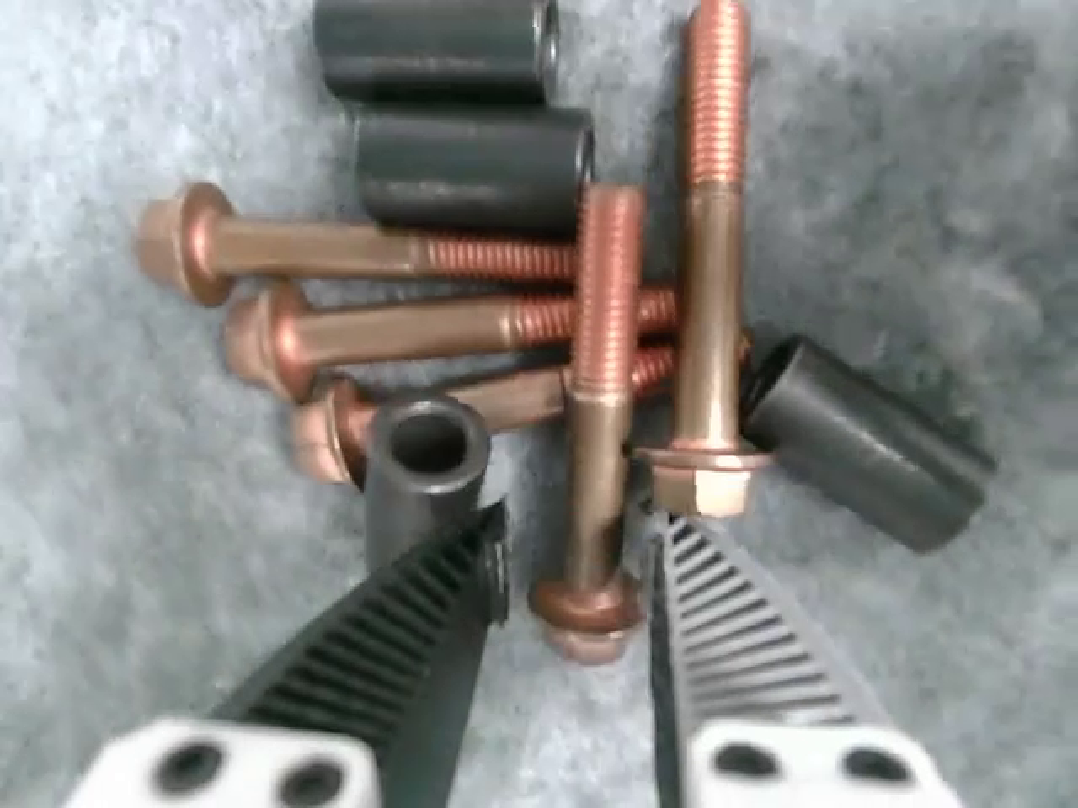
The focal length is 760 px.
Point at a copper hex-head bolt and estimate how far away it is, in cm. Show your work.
Pixel: (701, 472)
Edges: (688, 60), (706, 516)
Apparent span = sqrt((706 - 688)^2 + (516 - 60)^2) = 456 px
Physical span: about 6.6 cm
Distance = focal length * physical span / apparent span = 760 * 6.6 / 456 = 11.0 cm
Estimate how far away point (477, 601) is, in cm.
11.2
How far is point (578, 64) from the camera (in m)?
0.119
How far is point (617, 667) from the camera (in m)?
0.133
